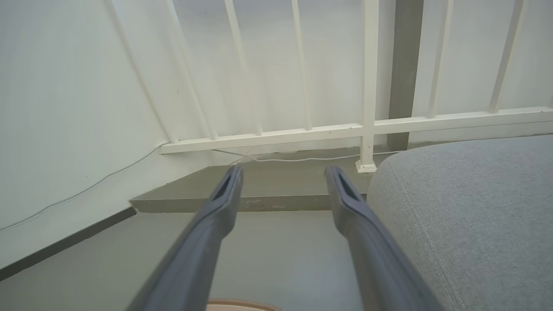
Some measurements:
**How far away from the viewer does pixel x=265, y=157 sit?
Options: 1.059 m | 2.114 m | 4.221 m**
1.059 m

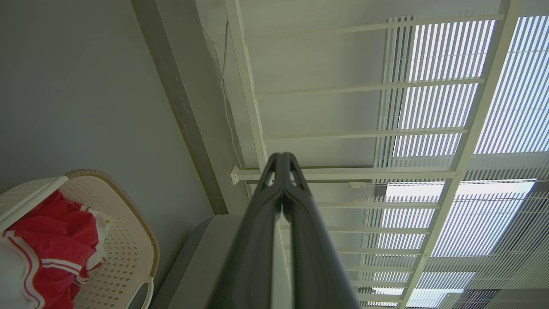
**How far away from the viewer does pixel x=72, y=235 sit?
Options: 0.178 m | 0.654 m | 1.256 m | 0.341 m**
0.341 m

